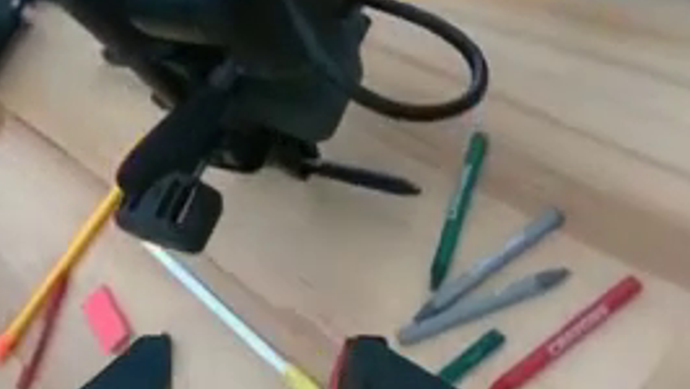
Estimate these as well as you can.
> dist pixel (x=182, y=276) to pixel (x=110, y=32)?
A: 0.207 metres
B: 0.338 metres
A: 0.207 metres
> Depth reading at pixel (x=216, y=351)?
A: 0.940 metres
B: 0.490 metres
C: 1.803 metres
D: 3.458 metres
B: 0.490 metres
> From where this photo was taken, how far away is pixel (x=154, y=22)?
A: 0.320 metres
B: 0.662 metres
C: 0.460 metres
A: 0.320 metres
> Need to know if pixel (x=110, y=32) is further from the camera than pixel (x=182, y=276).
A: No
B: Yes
A: No
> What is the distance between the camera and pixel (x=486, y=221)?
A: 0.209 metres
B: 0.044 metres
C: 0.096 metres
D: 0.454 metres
D: 0.454 metres
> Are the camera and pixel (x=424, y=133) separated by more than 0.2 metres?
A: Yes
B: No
A: Yes
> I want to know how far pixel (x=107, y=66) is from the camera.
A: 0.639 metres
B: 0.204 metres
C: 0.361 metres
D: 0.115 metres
A: 0.639 metres
